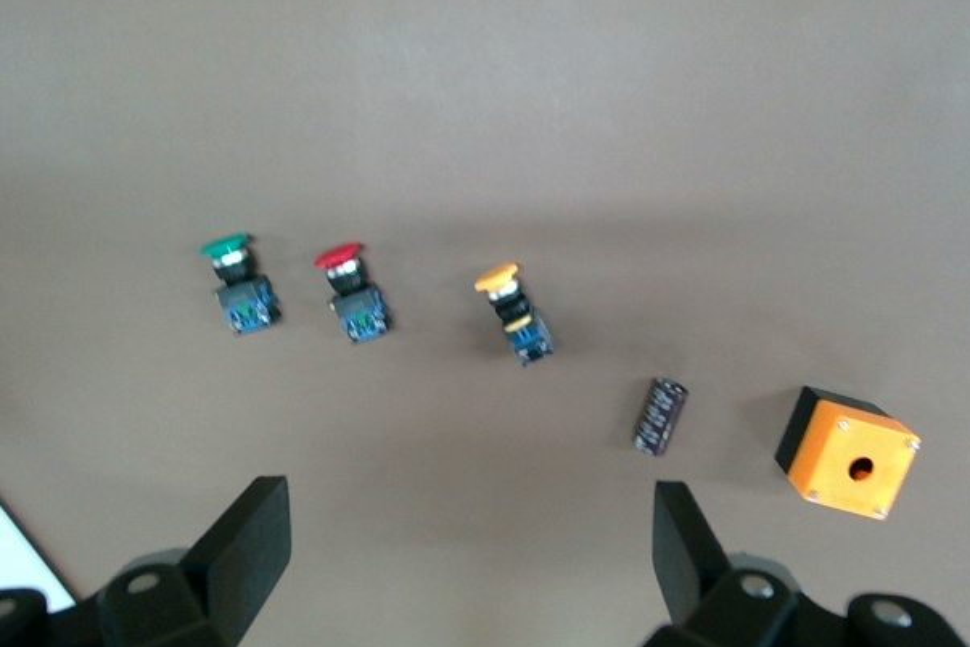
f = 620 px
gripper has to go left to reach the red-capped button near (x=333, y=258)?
yes
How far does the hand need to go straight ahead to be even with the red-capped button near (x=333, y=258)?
0.342 m
